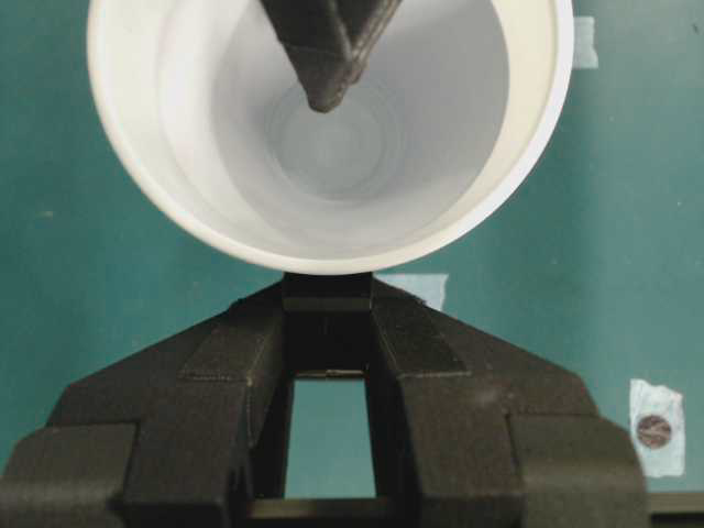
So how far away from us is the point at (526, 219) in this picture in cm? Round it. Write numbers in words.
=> twenty-three centimetres
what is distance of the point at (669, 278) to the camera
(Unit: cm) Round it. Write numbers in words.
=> twenty-three centimetres
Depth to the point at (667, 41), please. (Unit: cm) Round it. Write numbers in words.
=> twenty-three centimetres
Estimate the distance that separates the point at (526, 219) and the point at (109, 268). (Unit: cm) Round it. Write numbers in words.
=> fourteen centimetres
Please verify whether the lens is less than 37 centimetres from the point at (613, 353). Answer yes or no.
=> yes
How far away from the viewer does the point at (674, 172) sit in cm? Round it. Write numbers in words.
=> twenty-three centimetres
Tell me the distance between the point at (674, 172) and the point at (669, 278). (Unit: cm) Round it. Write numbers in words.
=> four centimetres
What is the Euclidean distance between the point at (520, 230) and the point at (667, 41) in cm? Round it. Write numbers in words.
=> eight centimetres
